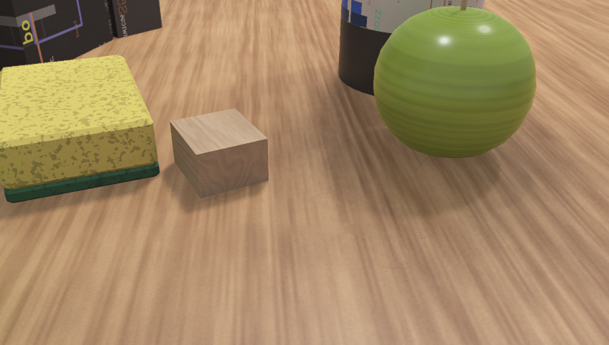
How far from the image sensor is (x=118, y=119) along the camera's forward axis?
24.1cm

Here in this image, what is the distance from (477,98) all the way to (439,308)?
0.094 meters

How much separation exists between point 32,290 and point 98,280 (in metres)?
0.021

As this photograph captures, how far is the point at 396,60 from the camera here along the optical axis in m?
0.246

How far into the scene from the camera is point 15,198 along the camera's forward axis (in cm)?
23.3

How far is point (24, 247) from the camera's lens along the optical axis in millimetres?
209

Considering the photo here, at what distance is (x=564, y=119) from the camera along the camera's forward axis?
0.315 metres

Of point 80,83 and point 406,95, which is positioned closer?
point 406,95

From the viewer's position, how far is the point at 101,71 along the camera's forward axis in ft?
0.963

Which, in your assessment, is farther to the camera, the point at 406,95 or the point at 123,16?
the point at 123,16

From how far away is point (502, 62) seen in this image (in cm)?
23.2

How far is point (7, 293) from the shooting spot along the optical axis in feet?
0.615

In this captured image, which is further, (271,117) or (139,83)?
(139,83)

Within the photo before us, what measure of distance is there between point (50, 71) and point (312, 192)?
0.517 ft

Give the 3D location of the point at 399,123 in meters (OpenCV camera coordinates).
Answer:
(0.043, -0.022, 0.253)

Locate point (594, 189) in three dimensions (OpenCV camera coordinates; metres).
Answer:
(0.130, 0.008, 0.250)

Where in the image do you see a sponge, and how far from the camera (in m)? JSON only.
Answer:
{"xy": [72, 128], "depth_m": 0.234}

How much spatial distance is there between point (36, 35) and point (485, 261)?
1.011 ft
